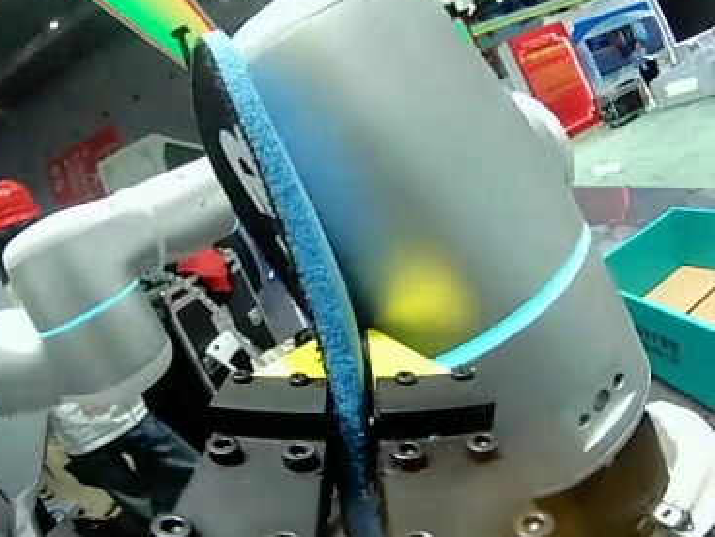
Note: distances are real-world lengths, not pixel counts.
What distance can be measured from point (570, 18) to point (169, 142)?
7767 millimetres

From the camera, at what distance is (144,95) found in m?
6.61

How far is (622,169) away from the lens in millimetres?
4024

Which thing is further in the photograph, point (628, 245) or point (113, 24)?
point (113, 24)

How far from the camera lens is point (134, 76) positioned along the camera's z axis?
6.47 meters

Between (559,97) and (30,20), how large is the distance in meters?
9.57

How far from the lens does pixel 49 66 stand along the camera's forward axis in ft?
17.65

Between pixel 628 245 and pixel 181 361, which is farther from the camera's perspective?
pixel 181 361

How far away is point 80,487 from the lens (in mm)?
1551

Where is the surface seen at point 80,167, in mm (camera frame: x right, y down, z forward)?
(-5344, -1680, 6441)

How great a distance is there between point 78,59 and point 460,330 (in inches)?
334.57

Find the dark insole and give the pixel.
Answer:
(291,183)

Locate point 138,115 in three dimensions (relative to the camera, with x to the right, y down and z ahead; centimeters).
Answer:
(-421.1, -275.0, 664.2)

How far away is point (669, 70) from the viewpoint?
15.779 feet

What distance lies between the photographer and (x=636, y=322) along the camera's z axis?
0.53m

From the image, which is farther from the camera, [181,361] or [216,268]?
[216,268]

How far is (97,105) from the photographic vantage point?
6347mm

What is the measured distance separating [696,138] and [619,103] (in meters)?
2.80
